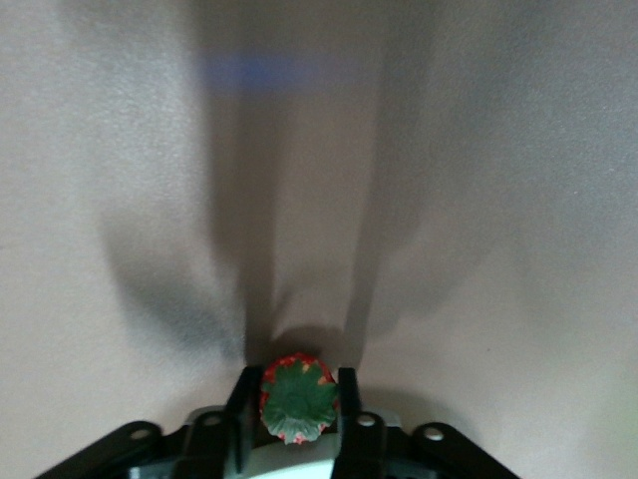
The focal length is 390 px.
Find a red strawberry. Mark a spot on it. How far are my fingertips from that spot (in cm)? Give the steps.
Where the fingertips would meet: at (297, 390), depth: about 16.4 cm
Red strawberry: at (297, 403), depth: about 14.2 cm
Forward = object depth - fingertip depth = 14.2 - 16.4 = -2.2 cm
Right of the fingertips: about 0.1 cm
Down from the fingertips: about -0.3 cm
Straight-line distance = sqrt(forward^2 + right^2 + down^2) = sqrt((-2.2)^2 + 0.1^2 + (-0.3)^2) = 2.2 cm
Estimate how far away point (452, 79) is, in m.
0.12
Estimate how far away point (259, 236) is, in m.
0.13
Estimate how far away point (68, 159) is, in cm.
11.2
